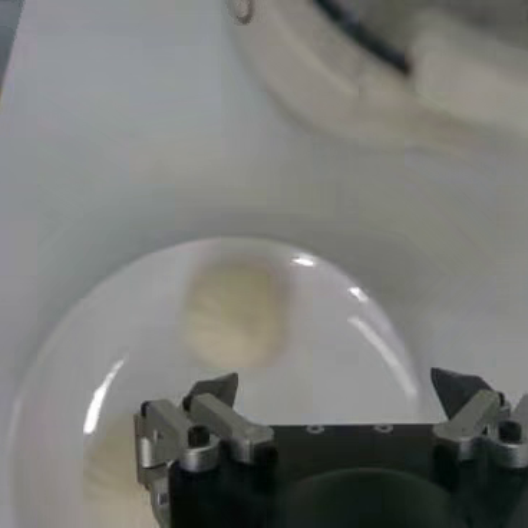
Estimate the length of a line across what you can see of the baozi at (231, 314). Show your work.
True span ≈ 8.3 cm
Endpoints: (183, 311), (286, 318)
Span in pixels = √((286 − 183)² + (318 − 311)²) = 103 px
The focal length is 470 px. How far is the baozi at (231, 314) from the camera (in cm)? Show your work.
Depth = focal length × true span / span in pixels = 470 × 8.3 / 103 = 37.9 cm
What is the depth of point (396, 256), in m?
0.43
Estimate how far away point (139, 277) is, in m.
0.35
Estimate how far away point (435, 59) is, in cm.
22.7
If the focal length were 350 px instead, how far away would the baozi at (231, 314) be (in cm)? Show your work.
Depth = focal length × true span / span in pixels = 350 × 8.3 / 103 = 28.2 cm
